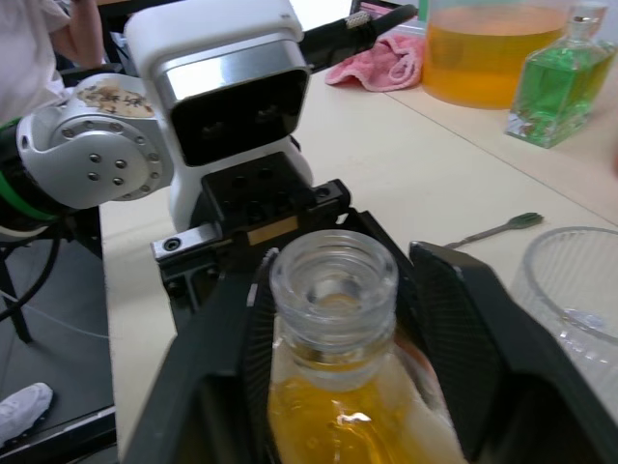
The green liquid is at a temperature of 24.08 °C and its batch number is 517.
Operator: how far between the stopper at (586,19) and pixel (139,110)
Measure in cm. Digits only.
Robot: 42
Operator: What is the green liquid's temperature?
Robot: 24.08 °C
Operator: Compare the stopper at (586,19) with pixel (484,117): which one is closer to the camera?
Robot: stopper at (586,19)
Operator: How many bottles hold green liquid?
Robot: There is one bottle of green liquid.
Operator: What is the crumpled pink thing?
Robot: It is a pink cloth.
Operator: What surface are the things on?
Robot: They are on a pale cream tabletop.
